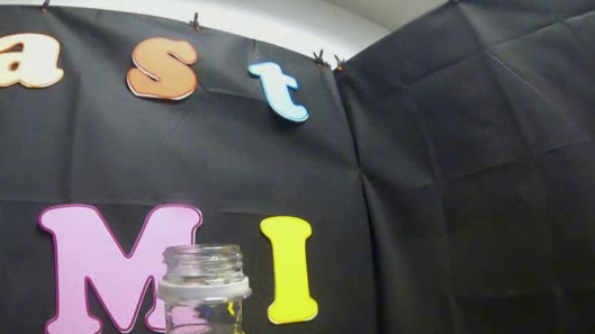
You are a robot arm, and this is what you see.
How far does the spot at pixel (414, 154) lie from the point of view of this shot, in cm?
118.4 cm
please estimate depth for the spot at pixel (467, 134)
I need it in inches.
42.2 in
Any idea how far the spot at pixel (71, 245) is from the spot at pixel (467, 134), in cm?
110.8 cm
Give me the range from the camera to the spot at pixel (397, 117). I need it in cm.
127.4 cm
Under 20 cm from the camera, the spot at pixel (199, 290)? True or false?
True
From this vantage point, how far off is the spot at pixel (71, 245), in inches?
22.5 in
